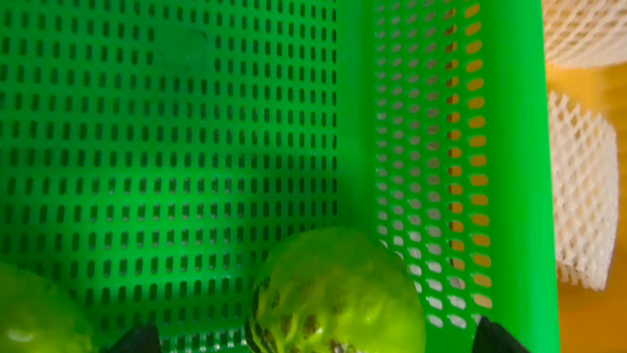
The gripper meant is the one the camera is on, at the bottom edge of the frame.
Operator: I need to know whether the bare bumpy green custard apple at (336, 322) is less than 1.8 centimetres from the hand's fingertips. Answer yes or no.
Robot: No.
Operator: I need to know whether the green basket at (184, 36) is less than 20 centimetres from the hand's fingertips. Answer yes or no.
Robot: Yes.
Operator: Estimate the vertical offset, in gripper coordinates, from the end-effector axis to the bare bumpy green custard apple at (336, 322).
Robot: 2.1 centimetres down.
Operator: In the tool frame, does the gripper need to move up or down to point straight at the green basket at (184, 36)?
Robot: Up.
